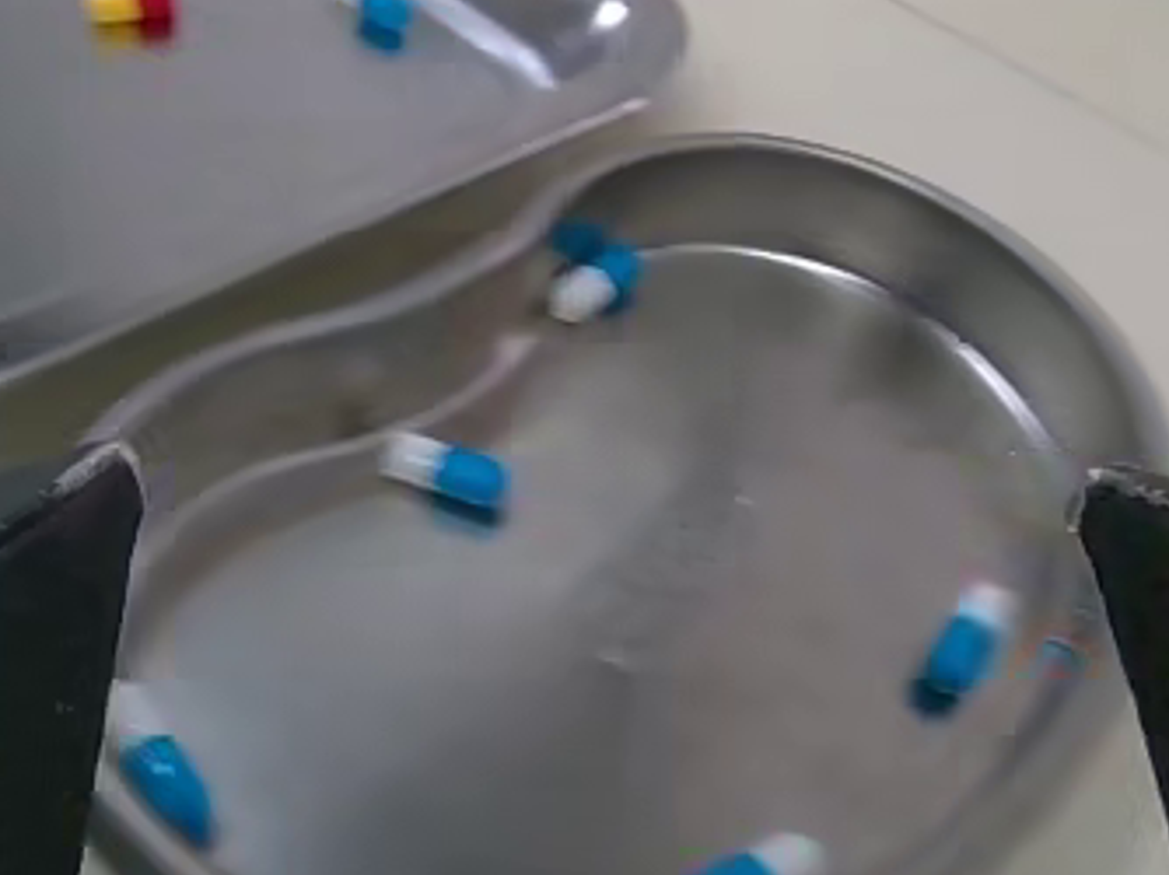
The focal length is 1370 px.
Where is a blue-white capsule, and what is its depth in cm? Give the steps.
Pixel: (467, 477)
Edge pixels: (383, 449), (506, 490)
Size in the image = sqrt((506 - 383)**2 + (490 - 449)**2) = 130 px
Actual size ~ 2.0 cm
Distance = focal length * actual size / size in the image = 1370 * 2.0 / 130 = 21.1 cm
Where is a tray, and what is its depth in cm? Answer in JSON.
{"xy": [477, 740], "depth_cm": 17.4}
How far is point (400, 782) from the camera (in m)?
0.168
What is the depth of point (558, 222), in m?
0.231
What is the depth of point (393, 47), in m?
0.294
